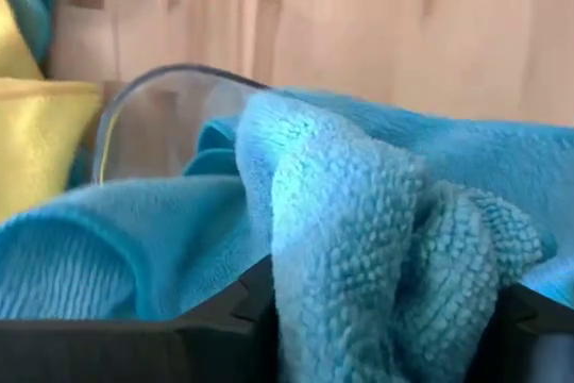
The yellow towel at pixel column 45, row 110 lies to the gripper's left.
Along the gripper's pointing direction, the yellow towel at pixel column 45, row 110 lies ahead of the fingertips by 65 mm.
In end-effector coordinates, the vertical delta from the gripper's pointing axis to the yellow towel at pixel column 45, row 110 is 38 mm up.
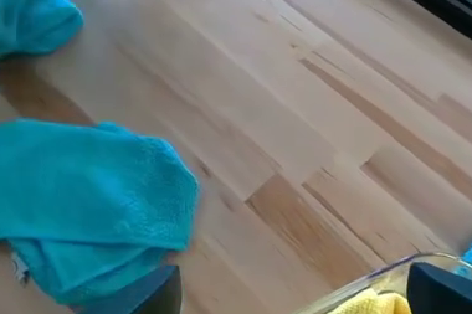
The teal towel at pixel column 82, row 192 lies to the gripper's left.
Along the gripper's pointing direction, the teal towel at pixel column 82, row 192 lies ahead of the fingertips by 191 mm.
